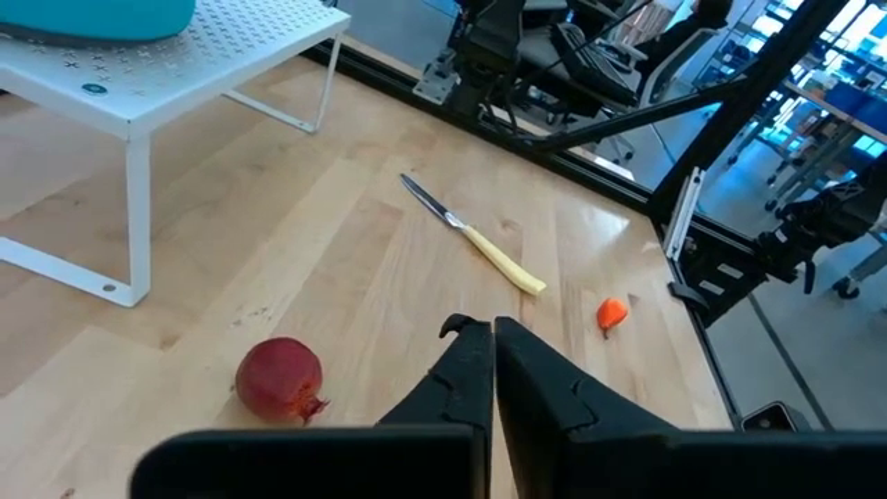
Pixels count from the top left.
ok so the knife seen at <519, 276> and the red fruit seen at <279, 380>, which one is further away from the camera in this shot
The knife is the farther one.
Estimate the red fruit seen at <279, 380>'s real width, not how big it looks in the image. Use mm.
That'd be about 51 millimeters.
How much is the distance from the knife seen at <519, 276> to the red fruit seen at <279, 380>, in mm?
Around 273 millimeters.
